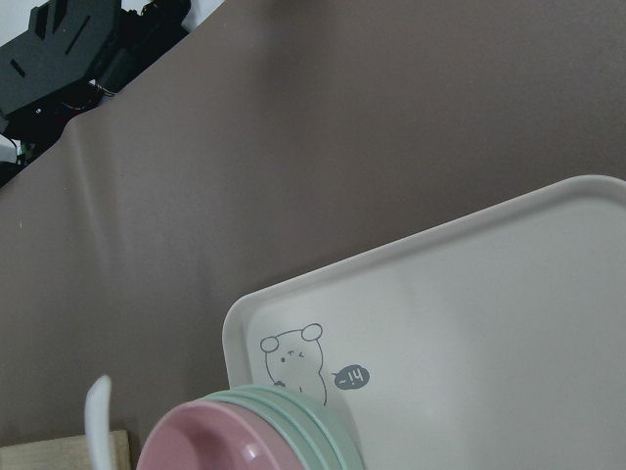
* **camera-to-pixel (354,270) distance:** 12.9 in
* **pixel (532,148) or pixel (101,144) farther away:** pixel (101,144)
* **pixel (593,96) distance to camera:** 10.4 in
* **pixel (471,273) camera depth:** 11.2 in
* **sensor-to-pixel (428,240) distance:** 11.8 in
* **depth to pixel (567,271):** 10.2 in
